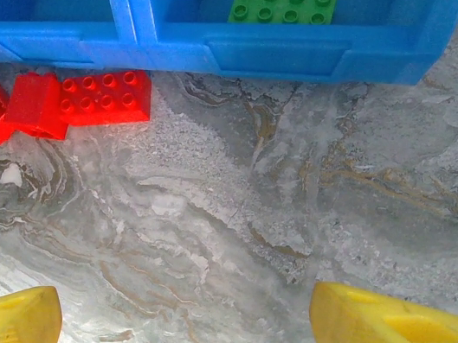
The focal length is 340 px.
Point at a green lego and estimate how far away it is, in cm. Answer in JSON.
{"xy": [274, 4], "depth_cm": 21.5}
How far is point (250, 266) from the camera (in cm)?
20.7
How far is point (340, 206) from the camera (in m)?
0.201
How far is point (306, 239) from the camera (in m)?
0.202
